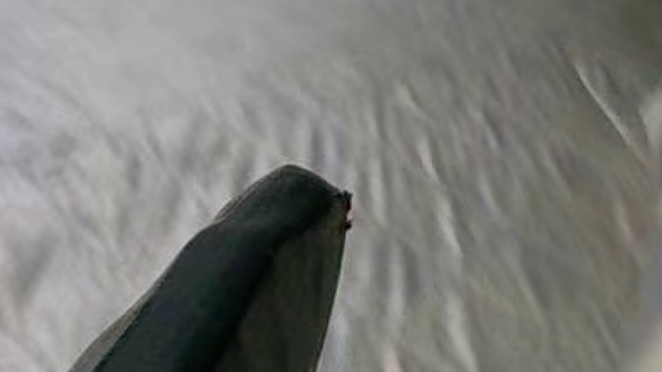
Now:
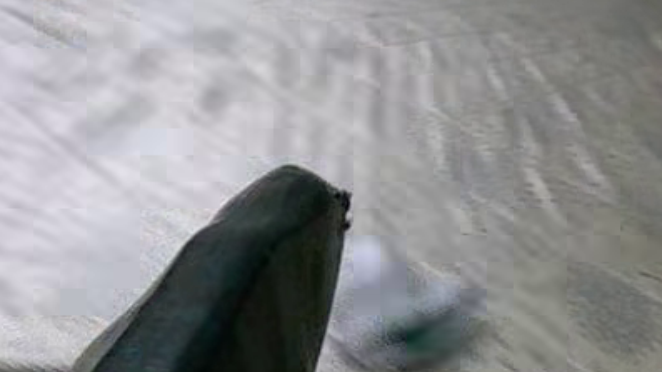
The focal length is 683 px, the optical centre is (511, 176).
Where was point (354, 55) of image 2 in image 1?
[216, 165]
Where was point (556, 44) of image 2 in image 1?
[460, 104]
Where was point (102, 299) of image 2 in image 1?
out of view
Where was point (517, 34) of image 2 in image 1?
[418, 92]
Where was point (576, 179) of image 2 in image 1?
[439, 360]
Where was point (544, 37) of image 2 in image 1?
[449, 92]
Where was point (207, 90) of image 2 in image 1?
[23, 259]
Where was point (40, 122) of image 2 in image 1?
out of view
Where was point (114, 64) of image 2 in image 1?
out of view
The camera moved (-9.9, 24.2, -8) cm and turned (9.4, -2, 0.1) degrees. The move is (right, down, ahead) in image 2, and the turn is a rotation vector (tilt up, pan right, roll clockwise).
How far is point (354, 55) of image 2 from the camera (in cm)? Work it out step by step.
In image 1: (216, 165)
Lens distortion: small
With the camera's turn undone = (216, 165) rotated by (-9.4, 2, -0.1) degrees = (241, 278)
Disparity in y = 278 - 55 = 223 px
Pixels from centre = 278 - 176 = 102 px
Depth = (focal length * move down - pixels from centre * move ahead) / disparity = (683 * 24.2 - 102 * (-8)) / 223 = (16528.6 - (-816)) / 223 = 17344.6 / 223 = 77.8 cm
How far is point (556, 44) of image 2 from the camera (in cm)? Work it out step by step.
In image 1: (460, 104)
Lens distortion: small
With the camera's turn undone = (460, 104) rotated by (-9.4, 2, -0.1) degrees = (484, 216)
Disparity in y = 216 - 44 = 172 px
Pixels from centre = 216 - 176 = 40 px
Depth = (focal length * move down - pixels from centre * move ahead) / disparity = (683 * 24.2 - 40 * (-8)) / 172 = (16528.6 - (-320)) / 172 = 16848.6 / 172 = 98.0 cm
